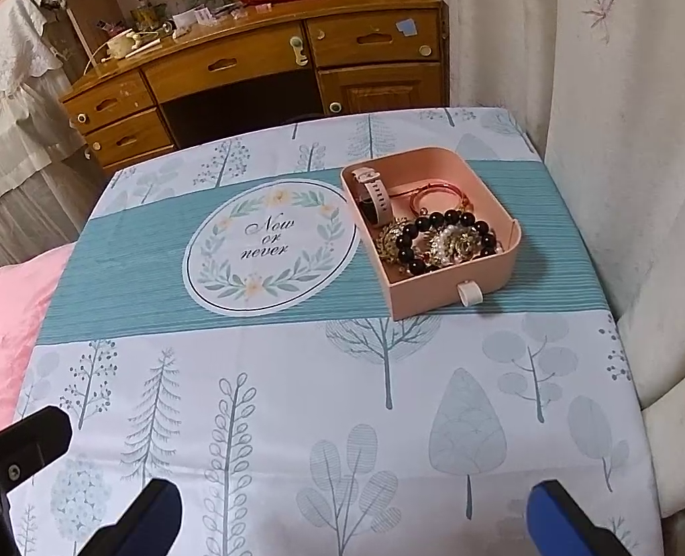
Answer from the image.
Measured in 3D, the distance from point (507, 465) to point (199, 322) is 31.0 cm.
Measured in 3D, the distance from point (152, 465) to point (260, 105) is 130.5 cm.
Measured in 3D, the distance from point (471, 555) to point (58, 139) is 162.1 cm.
Looking through the camera, point (471, 555) is about 22.2 cm away.
Measured from the camera, the farther of point (199, 322) and point (152, 465) is point (199, 322).
Comparing point (58, 139) with point (507, 465), the nearer to the camera is point (507, 465).
From the lens, point (260, 105) is about 134.7 cm away.
